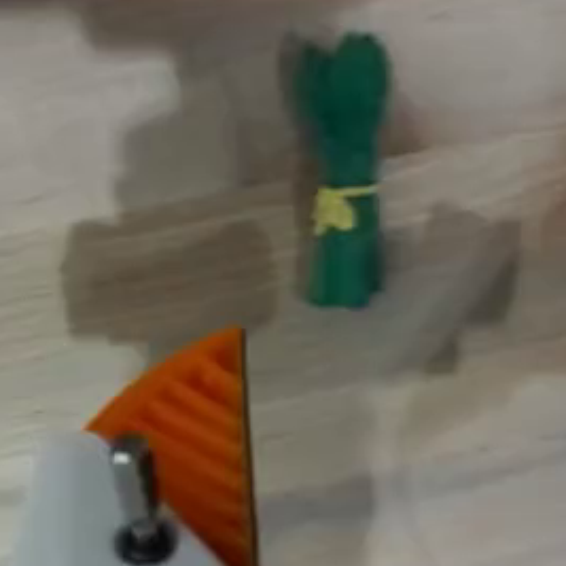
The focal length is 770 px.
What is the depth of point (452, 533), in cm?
34.8
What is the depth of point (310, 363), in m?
0.322
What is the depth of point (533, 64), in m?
0.309
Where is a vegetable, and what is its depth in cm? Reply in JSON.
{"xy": [338, 170], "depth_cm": 28.6}
